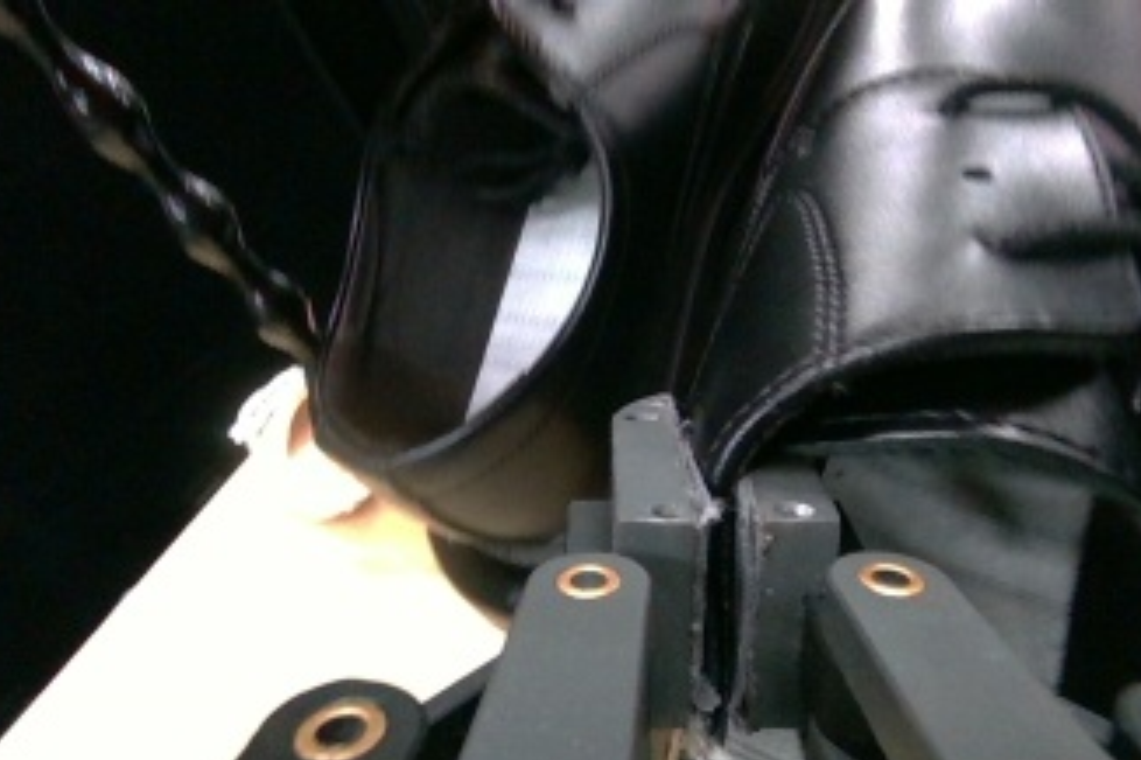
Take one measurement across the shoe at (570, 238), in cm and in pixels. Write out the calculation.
True size ≈ 10.0 cm
Edges: (369, 150), (706, 298)
Size in the image = sqrt((706 - 369)^2 + (298 - 150)^2) = 368 px
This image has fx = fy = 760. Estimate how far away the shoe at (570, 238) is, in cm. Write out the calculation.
Depth = focal length * true size / size in the image = 760 * 10.0 / 368 = 20.7 cm
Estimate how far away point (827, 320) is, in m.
0.089
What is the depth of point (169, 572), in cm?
45.3
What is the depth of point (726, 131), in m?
0.185
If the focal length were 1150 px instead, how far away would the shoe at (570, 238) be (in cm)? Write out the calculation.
Depth = focal length * true size / size in the image = 1150 * 10.0 / 368 = 31.2 cm
